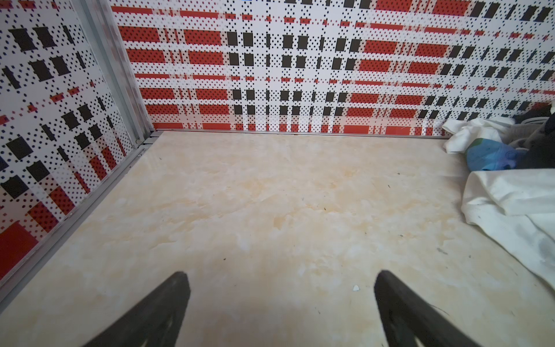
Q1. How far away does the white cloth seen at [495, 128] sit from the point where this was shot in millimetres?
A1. Around 464 mm.

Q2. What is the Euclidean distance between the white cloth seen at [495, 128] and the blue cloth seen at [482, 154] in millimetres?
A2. Around 206 mm.

